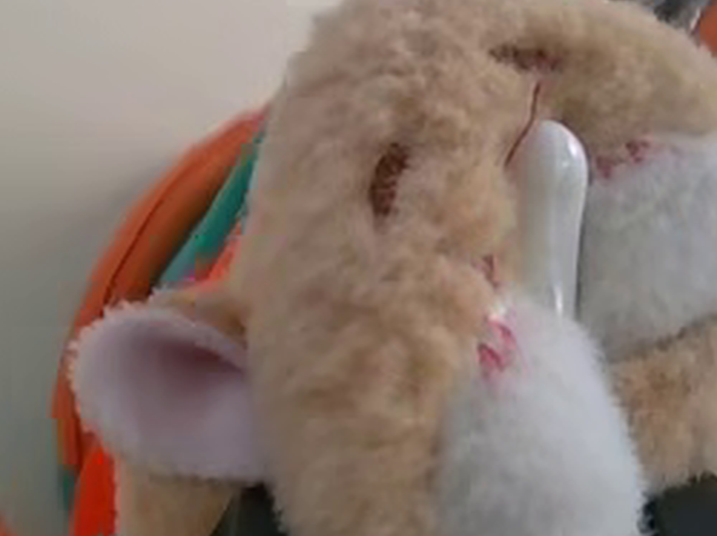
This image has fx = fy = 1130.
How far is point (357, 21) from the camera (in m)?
0.081
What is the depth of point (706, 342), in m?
0.085
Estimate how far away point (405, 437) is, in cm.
6.7
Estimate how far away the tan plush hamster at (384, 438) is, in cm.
7.4
